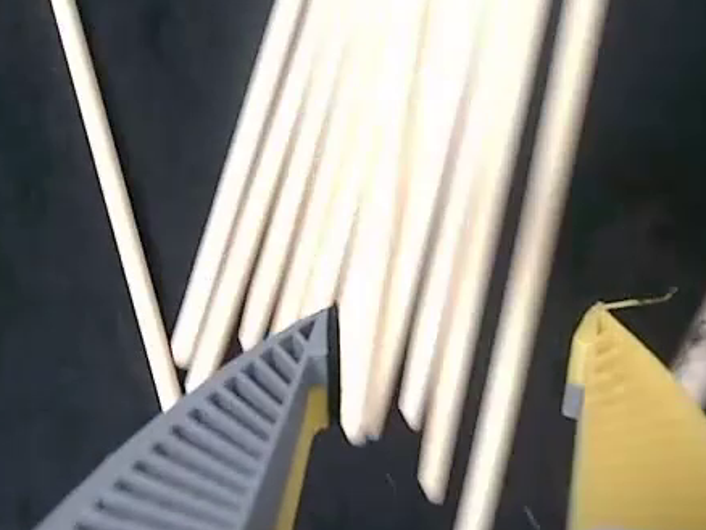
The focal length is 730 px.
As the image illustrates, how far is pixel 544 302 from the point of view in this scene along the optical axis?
176 millimetres

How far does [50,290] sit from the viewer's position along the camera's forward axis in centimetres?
19.2

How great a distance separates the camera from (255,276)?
184 mm

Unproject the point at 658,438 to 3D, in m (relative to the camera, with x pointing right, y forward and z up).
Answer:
(0.041, 0.099, -0.023)

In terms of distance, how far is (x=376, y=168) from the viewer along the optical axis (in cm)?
17.5

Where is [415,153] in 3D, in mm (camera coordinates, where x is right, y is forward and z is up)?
(15, 173, 27)

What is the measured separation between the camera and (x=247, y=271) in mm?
184

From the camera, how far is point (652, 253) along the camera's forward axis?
171 mm

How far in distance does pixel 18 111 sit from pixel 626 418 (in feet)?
0.528

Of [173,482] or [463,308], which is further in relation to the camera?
[463,308]

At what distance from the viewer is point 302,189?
179mm

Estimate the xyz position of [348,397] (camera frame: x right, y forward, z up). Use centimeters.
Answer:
(-0.1, 18.4, -3.3)

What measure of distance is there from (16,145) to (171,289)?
54mm

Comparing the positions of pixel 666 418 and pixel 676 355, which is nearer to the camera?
pixel 666 418

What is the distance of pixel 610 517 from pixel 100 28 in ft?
0.525

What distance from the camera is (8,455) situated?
20.0cm

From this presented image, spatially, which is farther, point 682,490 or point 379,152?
point 379,152

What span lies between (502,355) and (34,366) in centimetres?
12.0

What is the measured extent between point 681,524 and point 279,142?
0.407ft

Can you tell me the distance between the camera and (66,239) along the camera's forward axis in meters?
0.190

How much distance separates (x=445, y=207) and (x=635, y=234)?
45 millimetres
